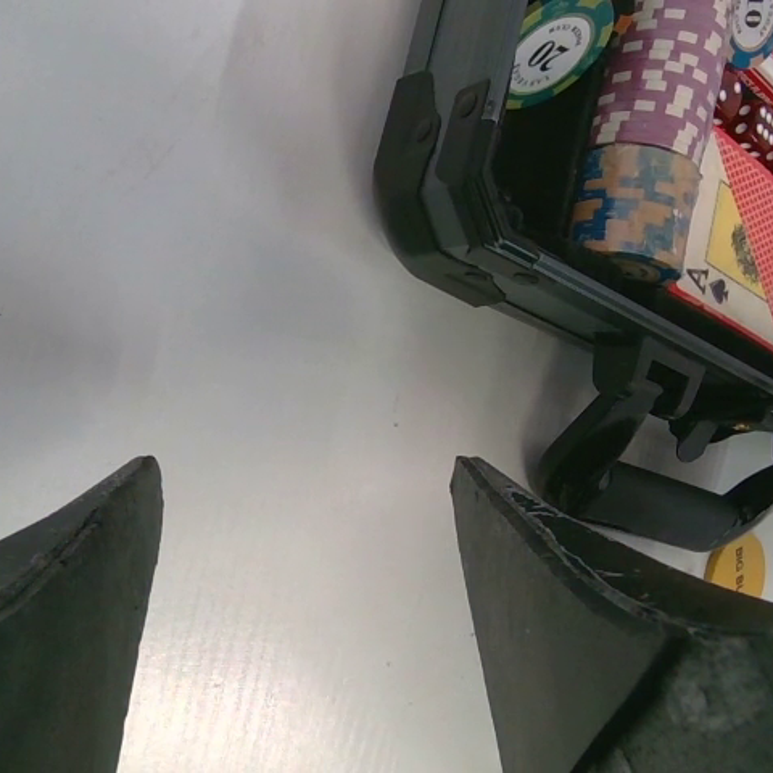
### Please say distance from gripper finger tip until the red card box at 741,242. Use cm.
20.7 centimetres

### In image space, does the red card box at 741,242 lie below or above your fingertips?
above

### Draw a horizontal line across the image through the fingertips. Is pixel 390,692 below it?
yes

